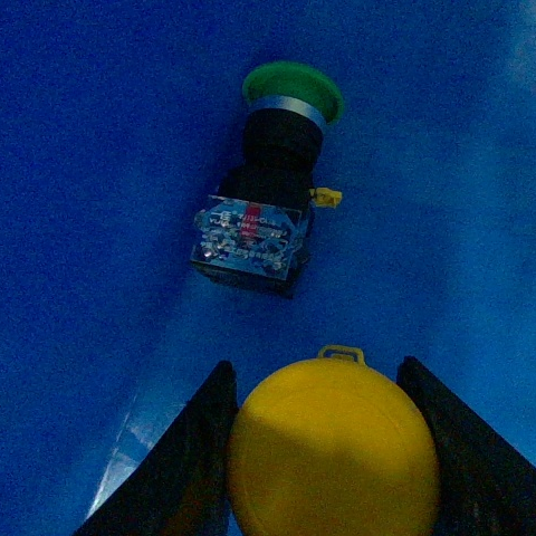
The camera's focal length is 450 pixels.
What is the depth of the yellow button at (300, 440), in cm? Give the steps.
Physical span ~ 3.6 cm
Edges: (228, 440), (433, 440)
Span in pixels = 433 - 228 = 205 px
Depth = focal length * physical span / span in pixels = 450 * 3.6 / 205 = 7.9 cm
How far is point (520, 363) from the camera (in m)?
0.160
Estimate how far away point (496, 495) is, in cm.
6.4
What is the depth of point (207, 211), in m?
0.152
